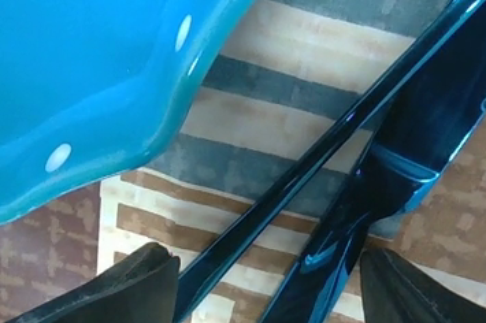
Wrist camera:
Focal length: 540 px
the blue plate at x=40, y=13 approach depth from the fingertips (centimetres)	2.4
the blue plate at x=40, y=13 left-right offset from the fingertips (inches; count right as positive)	-2.0
